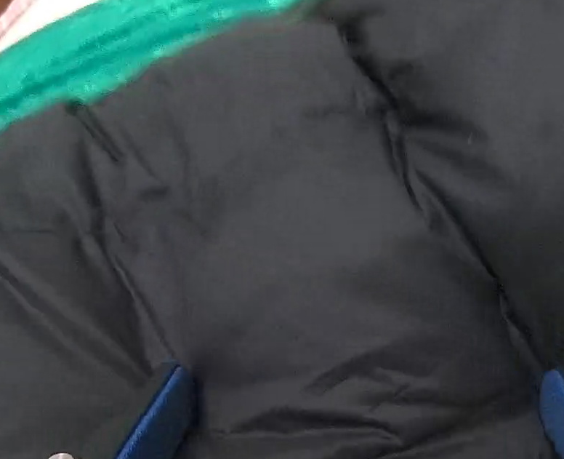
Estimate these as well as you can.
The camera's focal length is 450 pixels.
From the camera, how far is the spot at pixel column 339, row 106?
14.4 centimetres.
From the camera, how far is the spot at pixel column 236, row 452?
10.2 centimetres.
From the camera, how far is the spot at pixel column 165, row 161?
15.6 centimetres.
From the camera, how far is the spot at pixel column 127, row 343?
12.9 centimetres.
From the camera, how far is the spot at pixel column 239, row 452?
10.2 centimetres.
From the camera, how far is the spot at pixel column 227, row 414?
11.0 centimetres.
